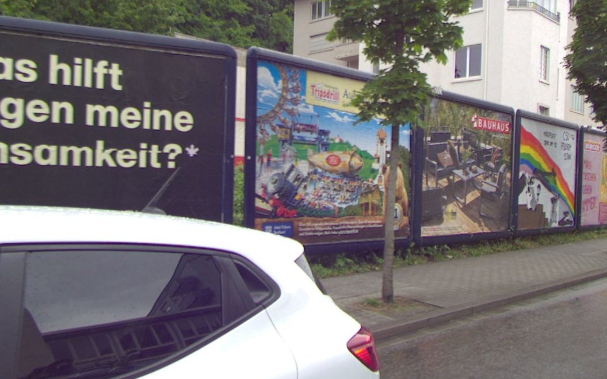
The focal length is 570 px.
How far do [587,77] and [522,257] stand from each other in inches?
192

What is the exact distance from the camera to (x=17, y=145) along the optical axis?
6.62 metres

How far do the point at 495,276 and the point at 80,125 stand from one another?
661cm

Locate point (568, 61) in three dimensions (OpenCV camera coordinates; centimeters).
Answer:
(597, -278, 1330)

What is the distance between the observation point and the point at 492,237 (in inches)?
501

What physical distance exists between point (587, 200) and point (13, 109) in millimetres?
15007

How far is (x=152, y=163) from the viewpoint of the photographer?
730cm

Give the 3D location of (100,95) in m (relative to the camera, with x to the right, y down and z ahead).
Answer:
(-2.54, -1.14, 6.98)

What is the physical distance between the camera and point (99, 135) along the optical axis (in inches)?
276

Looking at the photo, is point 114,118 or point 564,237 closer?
point 114,118

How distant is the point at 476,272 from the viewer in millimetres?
9483

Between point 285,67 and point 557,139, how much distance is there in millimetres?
9350

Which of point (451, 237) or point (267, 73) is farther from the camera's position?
point (451, 237)

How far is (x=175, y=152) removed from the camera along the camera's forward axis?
7458 mm

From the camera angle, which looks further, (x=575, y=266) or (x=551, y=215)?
(x=551, y=215)

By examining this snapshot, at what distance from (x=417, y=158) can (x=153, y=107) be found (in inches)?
201

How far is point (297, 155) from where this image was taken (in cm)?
843

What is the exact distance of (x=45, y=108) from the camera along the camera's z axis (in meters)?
6.77

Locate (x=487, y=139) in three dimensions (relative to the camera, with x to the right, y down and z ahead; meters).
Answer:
(3.84, -1.02, 12.25)

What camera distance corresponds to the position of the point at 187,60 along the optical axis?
7.46 metres

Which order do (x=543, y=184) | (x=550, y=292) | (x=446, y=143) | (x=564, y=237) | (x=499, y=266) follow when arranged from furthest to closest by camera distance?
(x=564, y=237), (x=543, y=184), (x=446, y=143), (x=499, y=266), (x=550, y=292)

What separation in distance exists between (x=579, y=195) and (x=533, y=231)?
293cm

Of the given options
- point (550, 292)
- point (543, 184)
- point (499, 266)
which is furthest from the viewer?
point (543, 184)
